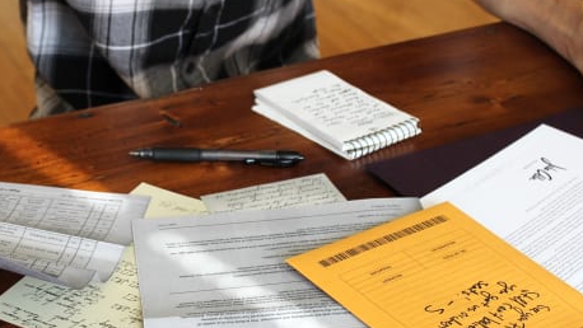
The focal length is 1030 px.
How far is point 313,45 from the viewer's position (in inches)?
62.2

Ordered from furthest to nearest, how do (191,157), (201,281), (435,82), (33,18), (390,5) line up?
1. (390,5)
2. (33,18)
3. (435,82)
4. (191,157)
5. (201,281)

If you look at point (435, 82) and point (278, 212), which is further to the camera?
point (435, 82)

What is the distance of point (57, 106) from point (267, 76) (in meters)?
0.43

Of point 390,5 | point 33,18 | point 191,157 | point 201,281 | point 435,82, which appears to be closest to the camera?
point 201,281

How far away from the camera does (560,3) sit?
49.5 inches

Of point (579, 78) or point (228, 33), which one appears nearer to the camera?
point (579, 78)

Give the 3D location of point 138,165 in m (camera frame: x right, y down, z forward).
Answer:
(-0.15, 0.00, 0.97)

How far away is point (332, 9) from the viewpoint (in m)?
3.13

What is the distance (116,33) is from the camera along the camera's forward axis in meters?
1.32

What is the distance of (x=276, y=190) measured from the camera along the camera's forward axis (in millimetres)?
939

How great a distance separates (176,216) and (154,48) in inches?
20.5

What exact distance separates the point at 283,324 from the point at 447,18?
240cm

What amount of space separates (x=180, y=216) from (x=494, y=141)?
334 mm

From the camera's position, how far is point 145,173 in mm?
958

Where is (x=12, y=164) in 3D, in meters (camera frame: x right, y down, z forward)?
(-0.27, 0.00, 0.97)

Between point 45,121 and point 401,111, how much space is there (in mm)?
368

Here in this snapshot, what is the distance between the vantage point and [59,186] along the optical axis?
936mm

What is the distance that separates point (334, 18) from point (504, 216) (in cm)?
223

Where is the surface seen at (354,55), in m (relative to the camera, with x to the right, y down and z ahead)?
(0.07, -0.13, 1.21)

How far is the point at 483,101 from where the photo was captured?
3.65 feet

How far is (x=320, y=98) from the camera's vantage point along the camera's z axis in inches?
42.8

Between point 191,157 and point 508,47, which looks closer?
point 191,157
